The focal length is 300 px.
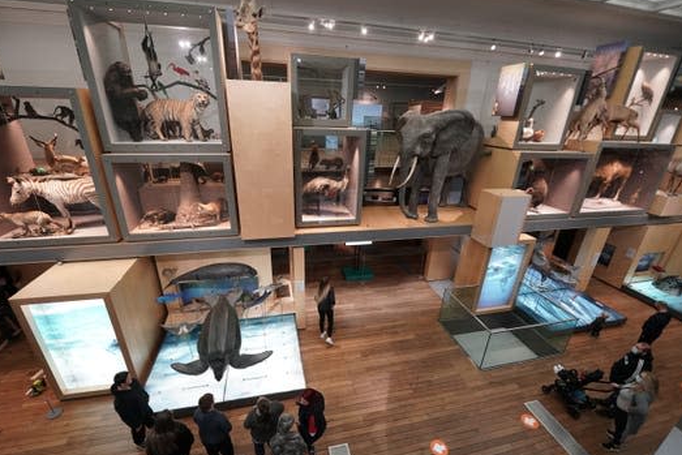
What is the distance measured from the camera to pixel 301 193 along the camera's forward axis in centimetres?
524

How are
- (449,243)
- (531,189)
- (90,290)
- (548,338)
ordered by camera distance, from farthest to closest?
1. (449,243)
2. (531,189)
3. (548,338)
4. (90,290)

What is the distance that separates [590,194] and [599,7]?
4.08 metres

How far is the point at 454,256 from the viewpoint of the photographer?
25.2 ft

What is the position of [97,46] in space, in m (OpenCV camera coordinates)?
(-3.07, -2.27, 3.93)

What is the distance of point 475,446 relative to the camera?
3868 millimetres

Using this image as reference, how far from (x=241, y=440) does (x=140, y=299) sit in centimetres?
264

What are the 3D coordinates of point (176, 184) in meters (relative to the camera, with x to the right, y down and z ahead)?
(-2.59, -0.66, 4.80)

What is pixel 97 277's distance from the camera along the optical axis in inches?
166

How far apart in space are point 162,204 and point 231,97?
2.11m

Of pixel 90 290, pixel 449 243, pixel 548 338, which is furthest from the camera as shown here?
pixel 449 243

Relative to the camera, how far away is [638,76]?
6.23m

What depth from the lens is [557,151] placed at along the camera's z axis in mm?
6031

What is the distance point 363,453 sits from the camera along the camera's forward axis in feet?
12.3

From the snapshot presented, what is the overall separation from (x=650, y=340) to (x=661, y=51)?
5.34m

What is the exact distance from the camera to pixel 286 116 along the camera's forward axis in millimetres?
4300

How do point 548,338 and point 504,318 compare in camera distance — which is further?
point 504,318

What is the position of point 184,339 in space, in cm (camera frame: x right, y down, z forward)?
(-280, 204, 529)

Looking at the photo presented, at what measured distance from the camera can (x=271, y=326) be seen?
224 inches

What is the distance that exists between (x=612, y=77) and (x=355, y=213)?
573 centimetres

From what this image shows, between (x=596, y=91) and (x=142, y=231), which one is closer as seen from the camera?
(x=142, y=231)

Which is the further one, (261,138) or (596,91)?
(596,91)

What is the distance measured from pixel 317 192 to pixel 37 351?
15.1ft
